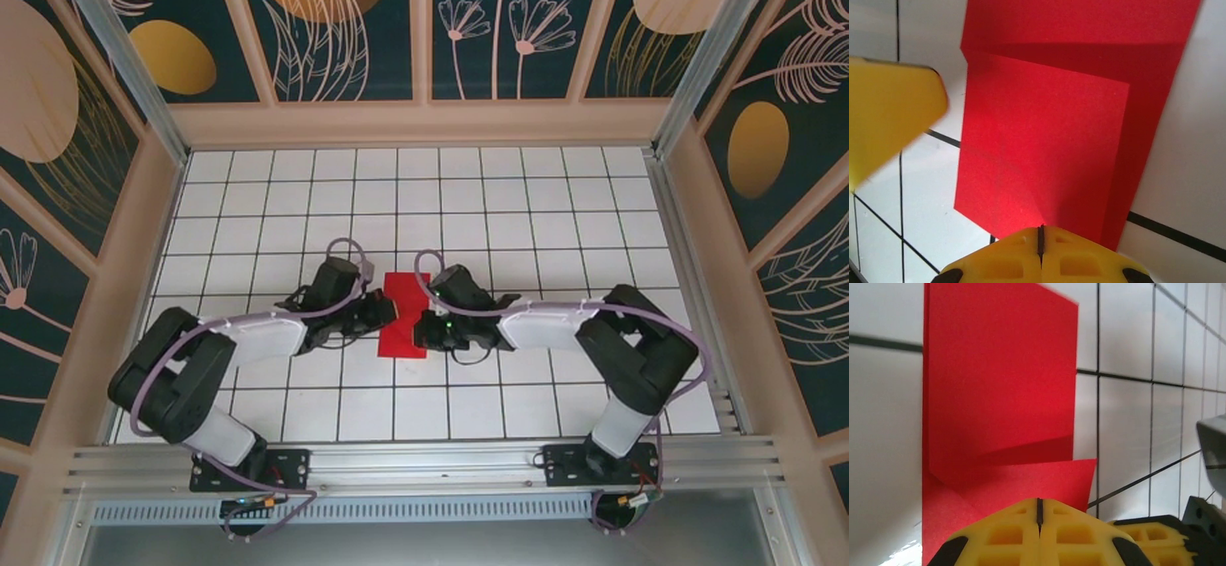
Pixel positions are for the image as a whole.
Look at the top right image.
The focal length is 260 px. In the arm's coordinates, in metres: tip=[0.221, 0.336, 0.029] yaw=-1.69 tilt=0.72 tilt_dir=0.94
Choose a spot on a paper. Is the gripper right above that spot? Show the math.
Paper: pixel (1054, 137)
Spot straight below the gripper: (1067, 223)
Offset right in the image ≈ -0.005 m
Offset up in the image ≈ 0.037 m
Image right, in the arm's axes = (cos(yaw), sin(yaw)) = (cos(-1.69), sin(-1.69)) = (-0.119, -0.993)
Image up, in the arm's axes = (-sin(yaw), cos(yaw)) = (0.993, -0.119)
Move = offset right * image right + offset up * image up = -0.005 * (-0.119, -0.993) + 0.037 * (0.993, -0.119) = (0.037, 0.001) m
Goal = tip + move = (0.221, 0.336) + (0.037, 0.001) = (0.258, 0.337) m
Length of the move = sqrt(0.037^2 + 0.001^2) = 0.037 m
Lined up (within 0.02 m)? 0.037 >= 0.02, so no
